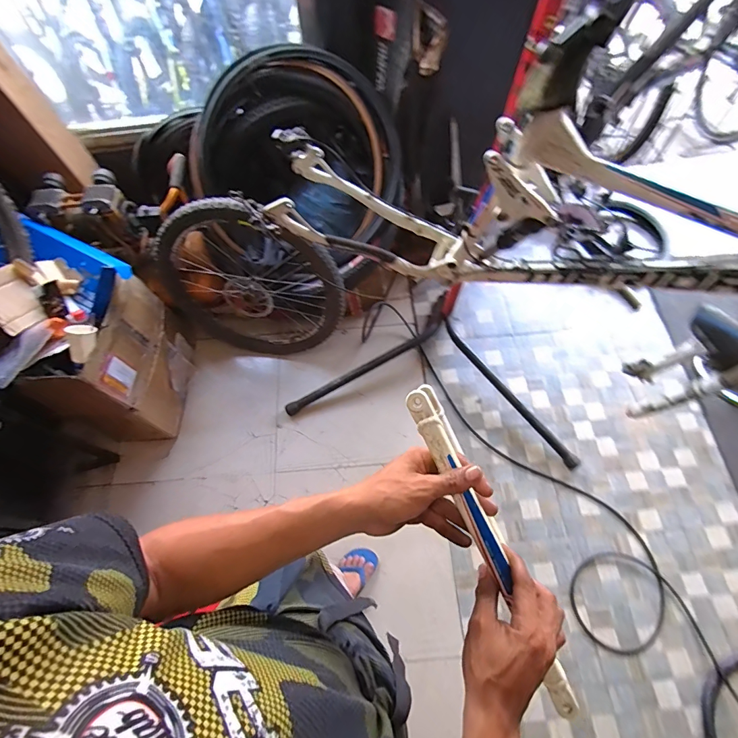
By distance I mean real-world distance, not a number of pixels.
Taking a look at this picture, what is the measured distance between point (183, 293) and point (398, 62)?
104.5cm

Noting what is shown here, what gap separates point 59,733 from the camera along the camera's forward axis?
16.6 centimetres

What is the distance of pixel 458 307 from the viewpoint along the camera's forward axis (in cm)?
164.7

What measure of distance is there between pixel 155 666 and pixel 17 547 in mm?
129

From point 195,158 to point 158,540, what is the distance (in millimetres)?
1281

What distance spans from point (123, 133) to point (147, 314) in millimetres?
669

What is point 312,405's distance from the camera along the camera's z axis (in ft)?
4.908

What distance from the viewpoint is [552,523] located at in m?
1.331

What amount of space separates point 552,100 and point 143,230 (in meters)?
1.327

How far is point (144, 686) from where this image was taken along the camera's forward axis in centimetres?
19.9

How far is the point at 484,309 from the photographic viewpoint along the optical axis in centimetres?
168.9

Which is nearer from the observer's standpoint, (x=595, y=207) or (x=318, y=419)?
(x=318, y=419)

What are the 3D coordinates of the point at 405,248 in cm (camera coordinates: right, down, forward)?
(14.5, -47.6, 157.0)

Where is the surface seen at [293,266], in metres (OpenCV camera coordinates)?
(-0.252, -0.339, 1.319)

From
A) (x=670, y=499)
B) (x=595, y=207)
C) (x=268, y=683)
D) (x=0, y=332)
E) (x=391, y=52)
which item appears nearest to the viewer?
(x=268, y=683)

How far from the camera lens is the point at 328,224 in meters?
1.385

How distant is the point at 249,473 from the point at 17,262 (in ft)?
2.995

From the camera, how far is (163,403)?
54.21 inches

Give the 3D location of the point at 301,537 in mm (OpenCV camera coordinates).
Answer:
(-68, 169, 399)

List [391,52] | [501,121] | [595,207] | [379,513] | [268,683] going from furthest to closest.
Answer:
[595,207] → [391,52] → [501,121] → [379,513] → [268,683]

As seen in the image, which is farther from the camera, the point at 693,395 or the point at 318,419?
the point at 318,419

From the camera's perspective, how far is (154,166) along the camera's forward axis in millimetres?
1397
